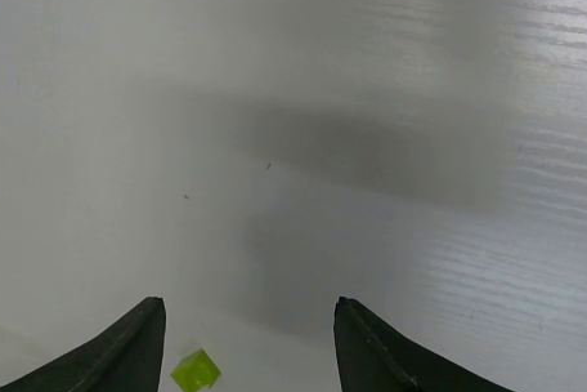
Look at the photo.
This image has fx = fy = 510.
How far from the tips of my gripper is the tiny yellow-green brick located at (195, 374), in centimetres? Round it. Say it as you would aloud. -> Eleven centimetres
